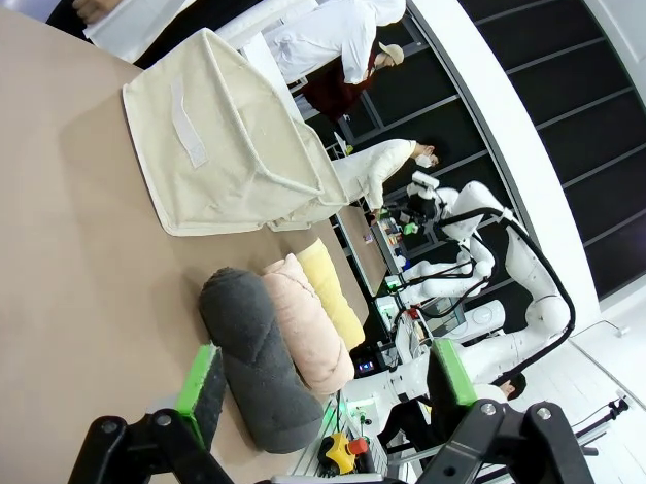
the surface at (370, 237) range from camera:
2.842 m
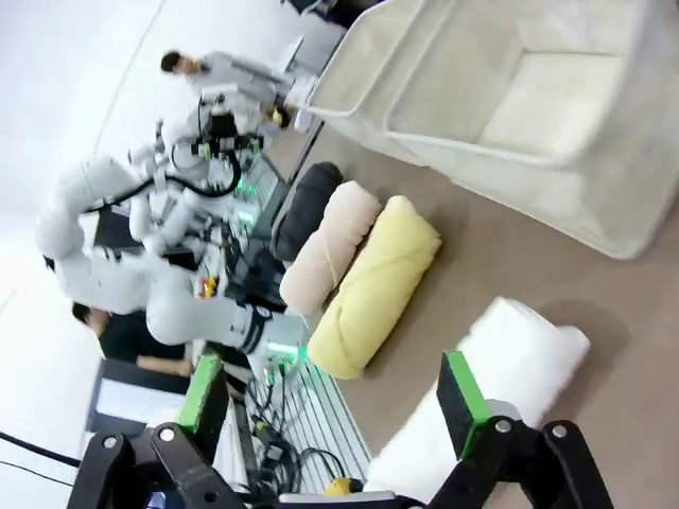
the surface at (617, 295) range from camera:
0.239 m
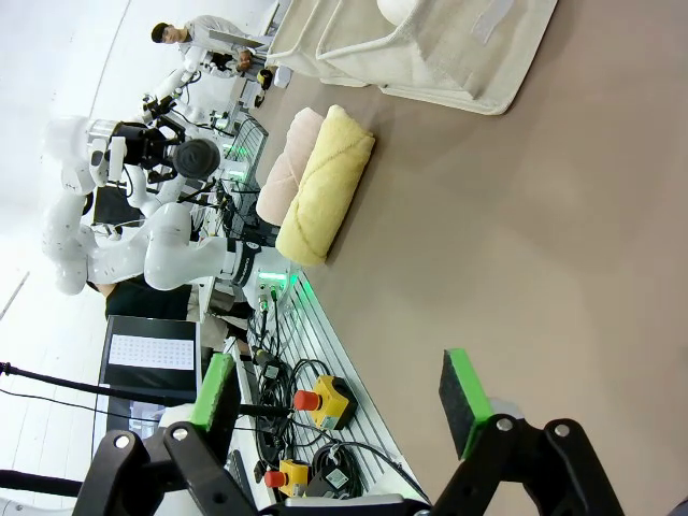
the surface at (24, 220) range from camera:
3.579 m
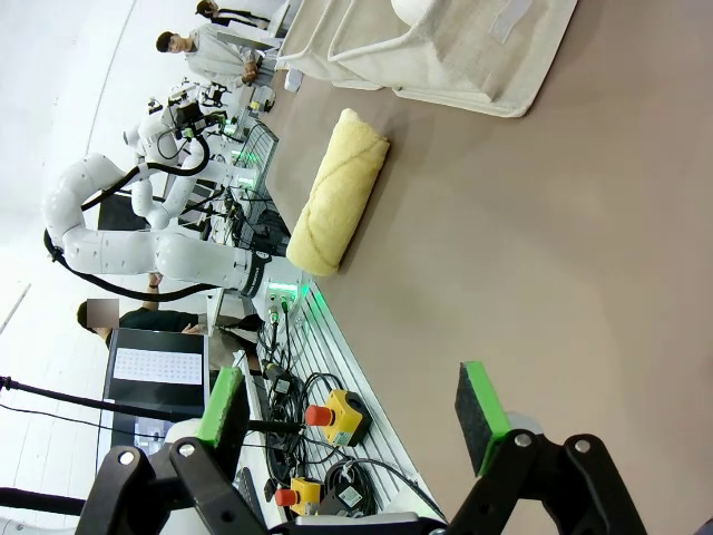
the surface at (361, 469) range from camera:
0.656 m
